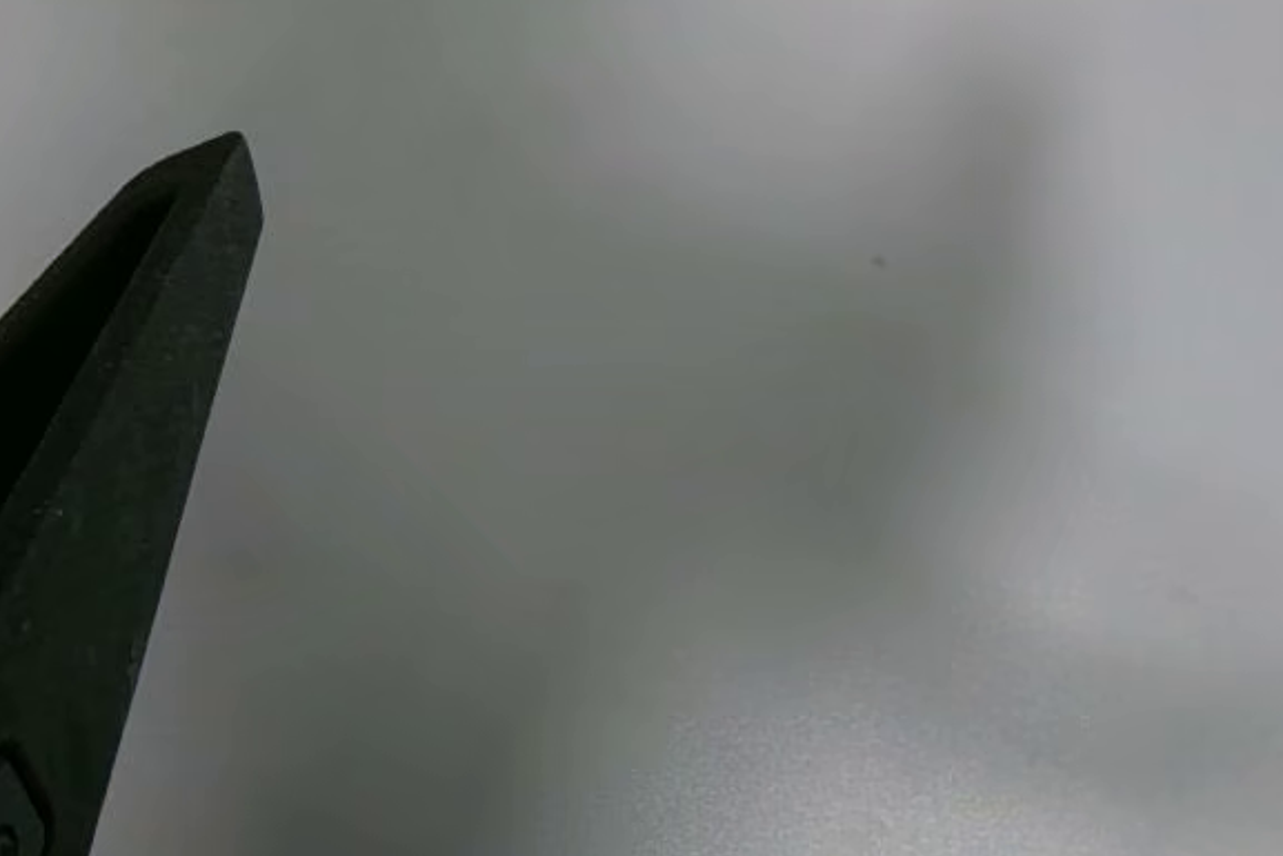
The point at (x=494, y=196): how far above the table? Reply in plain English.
It's 0.000 m up.
